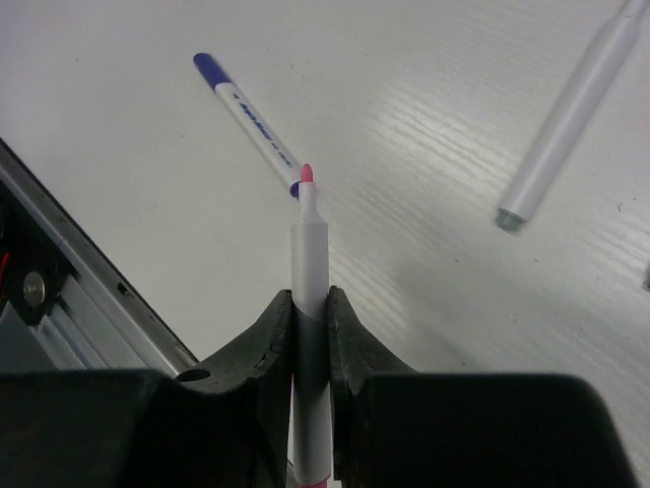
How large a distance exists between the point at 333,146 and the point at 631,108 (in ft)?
0.44

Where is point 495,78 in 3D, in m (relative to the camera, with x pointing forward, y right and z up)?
(0.184, 0.078, 0.078)

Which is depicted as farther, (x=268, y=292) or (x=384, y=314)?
(x=268, y=292)

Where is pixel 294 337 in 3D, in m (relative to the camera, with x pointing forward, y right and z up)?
(0.122, -0.010, -0.027)

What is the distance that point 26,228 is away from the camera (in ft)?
1.10

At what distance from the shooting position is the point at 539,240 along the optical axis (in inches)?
6.91

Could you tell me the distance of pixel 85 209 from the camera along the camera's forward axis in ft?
1.03

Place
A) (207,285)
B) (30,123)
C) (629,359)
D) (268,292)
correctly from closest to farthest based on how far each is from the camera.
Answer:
1. (629,359)
2. (268,292)
3. (207,285)
4. (30,123)

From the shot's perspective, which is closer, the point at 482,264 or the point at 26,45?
the point at 482,264

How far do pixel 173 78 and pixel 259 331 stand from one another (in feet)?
0.78

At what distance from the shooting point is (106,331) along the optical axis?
0.978 feet

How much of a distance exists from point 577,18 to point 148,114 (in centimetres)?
26.1

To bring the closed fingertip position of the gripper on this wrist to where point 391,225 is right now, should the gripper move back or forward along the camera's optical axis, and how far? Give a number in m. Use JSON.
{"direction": "forward", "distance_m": 0.056}

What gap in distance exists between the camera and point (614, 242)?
0.535 feet

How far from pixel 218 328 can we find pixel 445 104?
0.606ft

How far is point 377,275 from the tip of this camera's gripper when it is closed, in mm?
67

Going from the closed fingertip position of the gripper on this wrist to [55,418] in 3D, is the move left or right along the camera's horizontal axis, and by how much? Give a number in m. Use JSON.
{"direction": "left", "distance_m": 0.017}

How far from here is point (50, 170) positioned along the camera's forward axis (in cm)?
33.6

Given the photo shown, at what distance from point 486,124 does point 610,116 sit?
4.8cm

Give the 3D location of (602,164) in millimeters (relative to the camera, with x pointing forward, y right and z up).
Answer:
(165, 115, 34)

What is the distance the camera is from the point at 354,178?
0.21 metres

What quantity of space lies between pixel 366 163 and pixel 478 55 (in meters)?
0.07

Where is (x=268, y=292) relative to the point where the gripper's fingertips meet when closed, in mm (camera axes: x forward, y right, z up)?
(89, -29, -8)

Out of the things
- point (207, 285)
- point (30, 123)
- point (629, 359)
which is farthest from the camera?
point (30, 123)

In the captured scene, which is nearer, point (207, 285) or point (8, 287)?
point (207, 285)

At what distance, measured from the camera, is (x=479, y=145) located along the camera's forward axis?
18.7 centimetres

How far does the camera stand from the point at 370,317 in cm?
21.0
